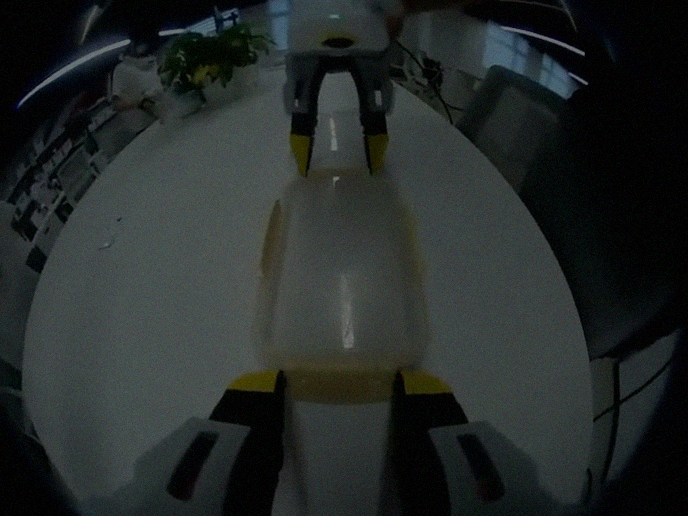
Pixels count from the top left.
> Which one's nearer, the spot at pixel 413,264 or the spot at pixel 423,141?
The spot at pixel 413,264 is in front.
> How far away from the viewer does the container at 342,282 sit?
15.8 cm from the camera.
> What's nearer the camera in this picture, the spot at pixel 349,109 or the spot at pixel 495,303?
the spot at pixel 495,303
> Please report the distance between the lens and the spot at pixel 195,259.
17.6 cm, roughly.
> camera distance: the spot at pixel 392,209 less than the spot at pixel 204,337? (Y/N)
N
